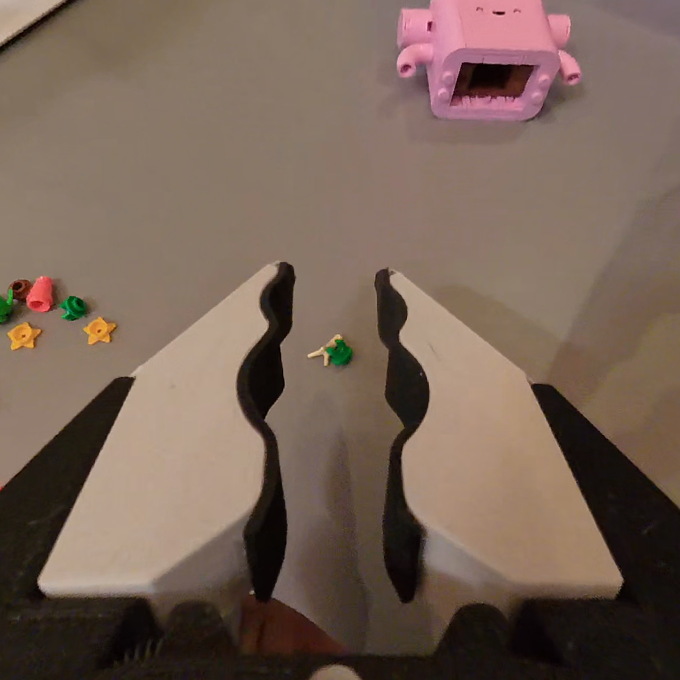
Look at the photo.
Operator: I want to know how far the surface at (298, 228) is from the camera. Answer in a sentence.
Robot: That's 21.1 centimeters.
Operator: Distance, the surface at (298, 228) to the tiny green sprig seen at (333, 353)? Tell me briefly.
Robot: 5.6 centimeters
Operator: The surface at (19, 150) to the surface at (136, 8), how far? Tell me briefly.
Robot: 10.0 centimeters
Operator: What distance separates the surface at (641, 45) from the surface at (396, 540)? Tell me briefly.
Robot: Roughly 27.2 centimeters in a straight line.
Operator: Need depth of the surface at (641, 45) from the camera. Answer in a sentence.
Robot: That's 27.1 centimeters.
Operator: What's the camera's distance to the tiny green sprig seen at (333, 353)? Tell me briefly.
Robot: 18.3 centimeters.
Operator: ok so the surface at (136, 8) and the surface at (19, 150), which one is further away from the camera in this shot
Answer in a sentence.
Robot: It would be the surface at (136, 8).
Operator: What's the depth of the surface at (396, 540) in this frame? Tell me briefly.
Robot: Depth: 15.0 centimeters.
